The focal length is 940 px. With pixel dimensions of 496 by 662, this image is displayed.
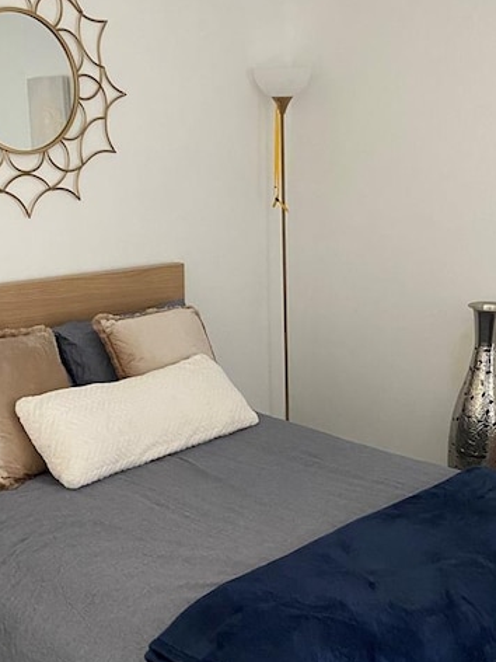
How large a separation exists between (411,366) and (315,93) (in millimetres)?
1301

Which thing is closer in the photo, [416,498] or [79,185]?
[416,498]

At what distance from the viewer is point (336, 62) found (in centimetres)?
421

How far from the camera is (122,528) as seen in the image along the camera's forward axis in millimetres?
2589

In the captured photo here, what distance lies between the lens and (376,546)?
7.71 feet

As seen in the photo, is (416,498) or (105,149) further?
(105,149)

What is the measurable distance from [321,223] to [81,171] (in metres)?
1.22

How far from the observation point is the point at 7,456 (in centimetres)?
290

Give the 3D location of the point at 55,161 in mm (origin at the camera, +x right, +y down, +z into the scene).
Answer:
(-717, -626, 3532)

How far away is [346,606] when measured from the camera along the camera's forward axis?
205 cm

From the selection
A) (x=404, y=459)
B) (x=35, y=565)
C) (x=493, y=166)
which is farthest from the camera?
(x=493, y=166)

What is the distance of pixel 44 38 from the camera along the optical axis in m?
3.43

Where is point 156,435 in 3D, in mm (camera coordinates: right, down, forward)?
(-302, 344, 3082)

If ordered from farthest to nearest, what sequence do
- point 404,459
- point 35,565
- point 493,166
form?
1. point 493,166
2. point 404,459
3. point 35,565

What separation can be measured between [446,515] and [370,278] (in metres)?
1.83

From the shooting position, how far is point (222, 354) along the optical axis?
14.2 feet

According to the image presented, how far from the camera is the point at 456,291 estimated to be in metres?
3.94

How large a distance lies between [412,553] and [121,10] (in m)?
2.42

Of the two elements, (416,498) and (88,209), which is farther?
(88,209)

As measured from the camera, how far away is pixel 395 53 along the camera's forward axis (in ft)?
13.1

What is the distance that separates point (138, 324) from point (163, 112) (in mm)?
972

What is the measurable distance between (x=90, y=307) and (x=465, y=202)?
1.56 metres

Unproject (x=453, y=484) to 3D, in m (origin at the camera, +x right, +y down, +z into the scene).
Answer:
(0.61, 0.46, 2.78)
